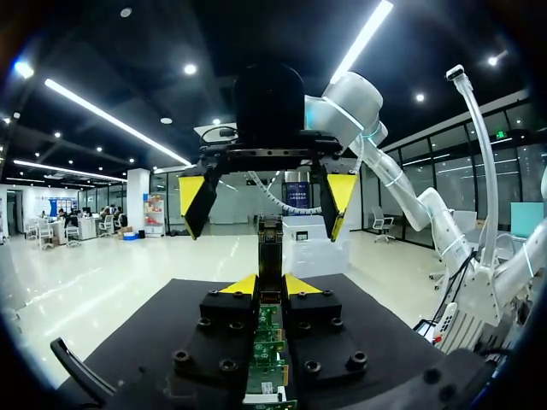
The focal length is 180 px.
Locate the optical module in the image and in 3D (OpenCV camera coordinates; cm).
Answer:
[271,243], at (-0.3, 2.4, 11.8)

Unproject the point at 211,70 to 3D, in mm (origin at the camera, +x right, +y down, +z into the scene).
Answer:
(-821, -1768, 1702)

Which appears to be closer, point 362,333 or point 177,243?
point 362,333

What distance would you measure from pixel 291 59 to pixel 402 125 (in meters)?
2.87

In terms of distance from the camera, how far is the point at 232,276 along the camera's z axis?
96.83 inches

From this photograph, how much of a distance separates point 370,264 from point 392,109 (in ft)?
9.35

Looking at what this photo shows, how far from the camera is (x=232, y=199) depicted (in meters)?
5.45

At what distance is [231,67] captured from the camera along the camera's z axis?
5.589 feet

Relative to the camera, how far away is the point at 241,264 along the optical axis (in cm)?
298.8

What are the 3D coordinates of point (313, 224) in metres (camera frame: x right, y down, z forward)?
(0.509, 0.219, 2.396)

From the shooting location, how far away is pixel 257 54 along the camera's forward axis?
151.4 centimetres

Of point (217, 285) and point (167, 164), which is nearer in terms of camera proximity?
point (217, 285)

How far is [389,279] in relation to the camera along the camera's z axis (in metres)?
1.98

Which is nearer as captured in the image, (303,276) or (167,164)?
(303,276)

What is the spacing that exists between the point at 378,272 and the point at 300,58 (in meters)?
3.10

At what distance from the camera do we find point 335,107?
271mm

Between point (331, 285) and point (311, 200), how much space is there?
477.4 cm

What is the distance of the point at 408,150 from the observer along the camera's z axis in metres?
3.29
